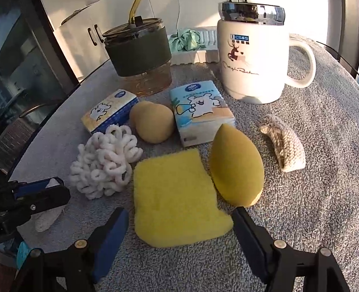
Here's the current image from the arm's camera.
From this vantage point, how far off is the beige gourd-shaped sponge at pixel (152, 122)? 15.7 centimetres
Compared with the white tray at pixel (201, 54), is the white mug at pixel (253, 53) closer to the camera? Yes
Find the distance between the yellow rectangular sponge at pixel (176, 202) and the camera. 10.6 centimetres
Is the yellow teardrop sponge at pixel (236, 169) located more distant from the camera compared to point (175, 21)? No
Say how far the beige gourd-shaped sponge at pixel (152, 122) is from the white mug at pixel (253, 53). 12.4 centimetres
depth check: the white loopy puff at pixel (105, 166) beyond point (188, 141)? No
